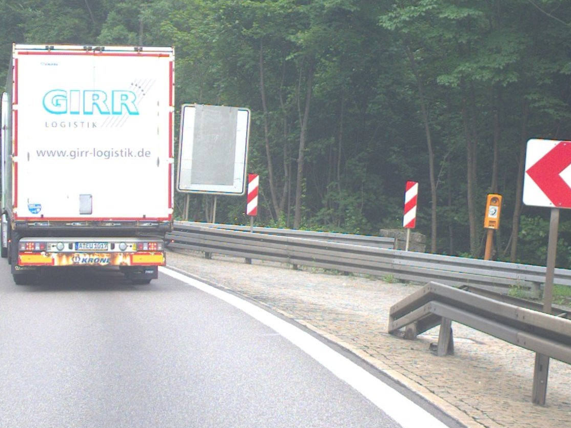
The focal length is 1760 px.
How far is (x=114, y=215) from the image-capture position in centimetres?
2691

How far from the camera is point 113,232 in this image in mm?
30632

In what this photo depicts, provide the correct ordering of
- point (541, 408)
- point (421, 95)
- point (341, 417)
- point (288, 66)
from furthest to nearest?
point (288, 66) > point (421, 95) > point (541, 408) > point (341, 417)

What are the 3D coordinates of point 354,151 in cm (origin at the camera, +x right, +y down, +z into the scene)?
(262, -234, 6652)

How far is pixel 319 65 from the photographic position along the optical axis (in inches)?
2099

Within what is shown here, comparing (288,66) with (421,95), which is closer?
(421,95)

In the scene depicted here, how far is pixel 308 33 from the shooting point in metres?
59.1

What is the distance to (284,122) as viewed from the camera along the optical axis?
5546 cm

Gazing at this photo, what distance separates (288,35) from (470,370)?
139ft

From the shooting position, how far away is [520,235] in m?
51.3

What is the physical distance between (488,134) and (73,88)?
95.7ft

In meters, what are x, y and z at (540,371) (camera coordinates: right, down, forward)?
(2.48, 1.52, 17.18)

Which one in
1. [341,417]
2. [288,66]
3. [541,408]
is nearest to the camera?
[341,417]

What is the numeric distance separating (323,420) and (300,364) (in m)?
3.91

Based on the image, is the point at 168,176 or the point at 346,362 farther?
the point at 168,176

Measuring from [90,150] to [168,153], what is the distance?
3.95ft

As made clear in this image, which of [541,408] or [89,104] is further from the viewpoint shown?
[89,104]

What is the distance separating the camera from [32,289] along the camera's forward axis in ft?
91.2

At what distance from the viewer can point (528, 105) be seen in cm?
4776

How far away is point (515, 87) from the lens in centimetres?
4679

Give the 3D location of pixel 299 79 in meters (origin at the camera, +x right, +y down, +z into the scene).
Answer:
(0.43, -4.19, 55.30)

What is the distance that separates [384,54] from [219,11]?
10.4 metres

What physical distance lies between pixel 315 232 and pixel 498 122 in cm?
978
